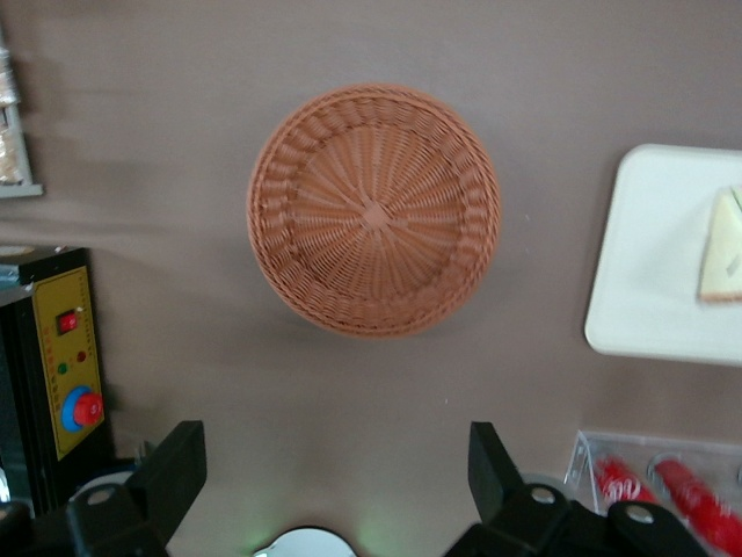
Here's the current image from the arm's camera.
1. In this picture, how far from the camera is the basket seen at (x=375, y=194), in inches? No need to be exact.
22 inches
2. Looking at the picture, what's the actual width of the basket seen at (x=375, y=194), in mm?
290 millimetres
